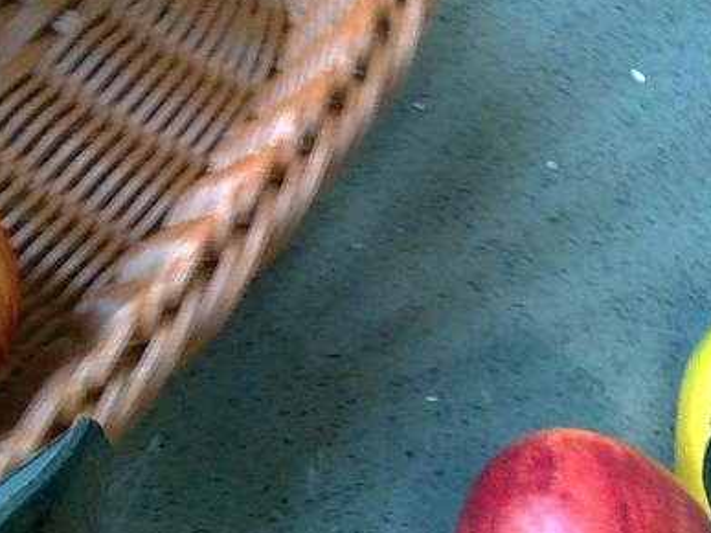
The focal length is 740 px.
fingertips → the basket at (153, 46) (inches) = 7.2
